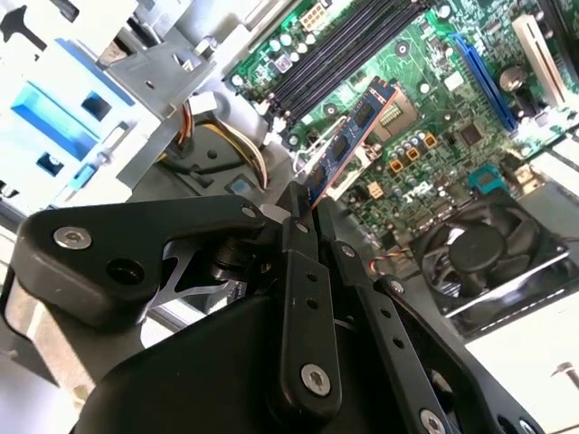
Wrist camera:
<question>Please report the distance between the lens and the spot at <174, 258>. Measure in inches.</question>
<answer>Estimated at 3.6 in.</answer>
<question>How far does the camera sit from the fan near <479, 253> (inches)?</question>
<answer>That's 10.9 in.</answer>
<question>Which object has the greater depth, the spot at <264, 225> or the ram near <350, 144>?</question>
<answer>It's the ram near <350, 144>.</answer>
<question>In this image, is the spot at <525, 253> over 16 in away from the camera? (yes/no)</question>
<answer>No.</answer>
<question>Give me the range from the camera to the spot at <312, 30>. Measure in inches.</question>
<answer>Approximately 11.0 in.</answer>
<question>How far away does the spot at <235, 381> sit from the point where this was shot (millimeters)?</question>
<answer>The depth is 63 mm.</answer>
